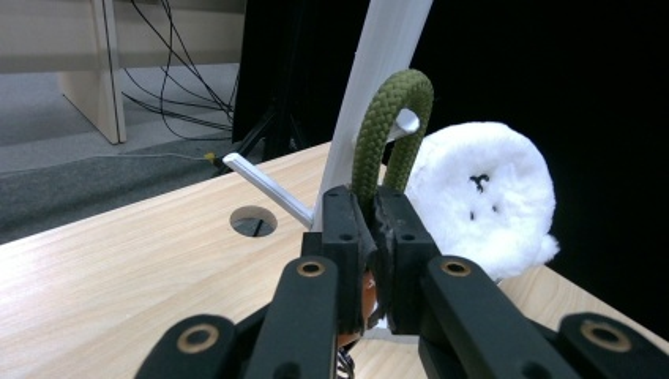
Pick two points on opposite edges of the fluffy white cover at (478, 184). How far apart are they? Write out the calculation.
Physical size ≈ 12.9 cm
Endpoints: (453, 127), (518, 273)
Size in the image = √((518 - 453)² + (273 - 127)²) = 160 px
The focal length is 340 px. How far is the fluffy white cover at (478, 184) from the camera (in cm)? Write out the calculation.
Distance from the camera = focal length × physical size / size in the image = 340 × 12.9 / 160 = 27.4 cm
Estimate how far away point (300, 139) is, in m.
1.402
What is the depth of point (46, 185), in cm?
117.7
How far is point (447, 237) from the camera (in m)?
0.259
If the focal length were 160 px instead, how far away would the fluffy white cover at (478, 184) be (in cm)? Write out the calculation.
Distance from the camera = focal length × physical size / size in the image = 160 × 12.9 / 160 = 12.9 cm
